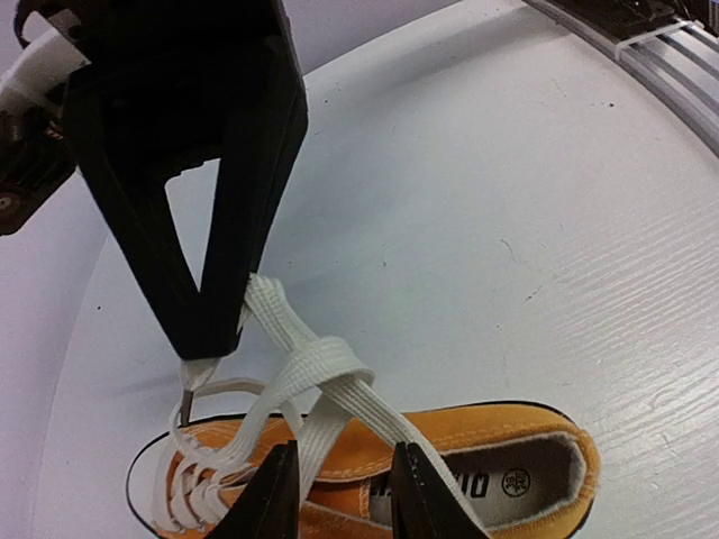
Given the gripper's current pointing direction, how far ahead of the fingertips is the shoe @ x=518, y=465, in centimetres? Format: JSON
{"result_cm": 1.2}

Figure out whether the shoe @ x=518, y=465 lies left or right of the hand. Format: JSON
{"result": "right"}

